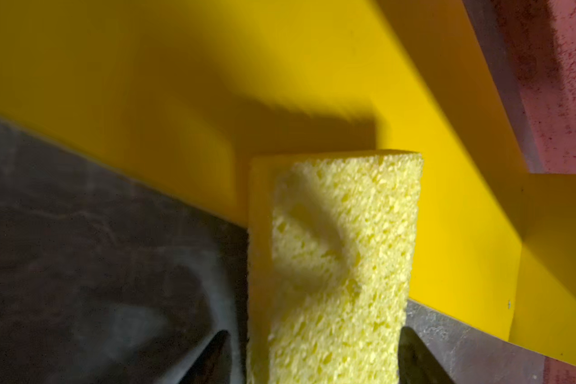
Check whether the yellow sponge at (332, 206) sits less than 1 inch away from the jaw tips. No.
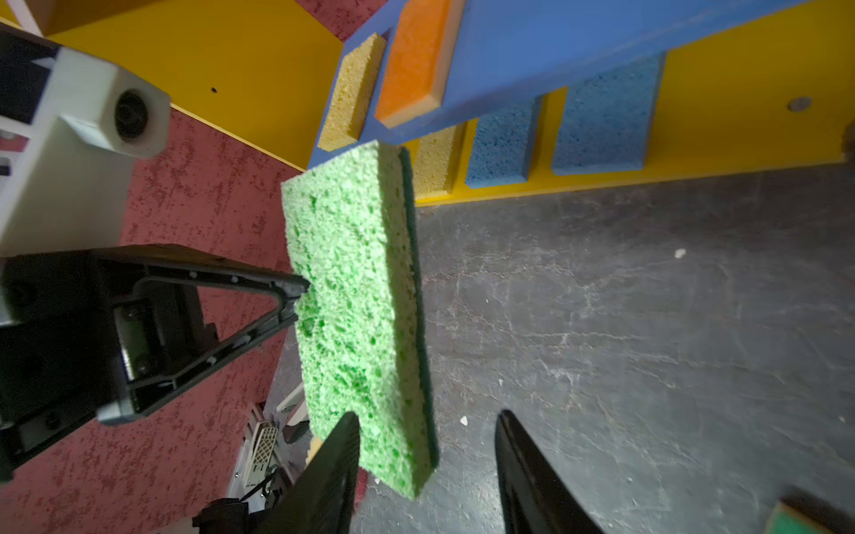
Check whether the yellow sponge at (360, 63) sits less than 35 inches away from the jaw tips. Yes.
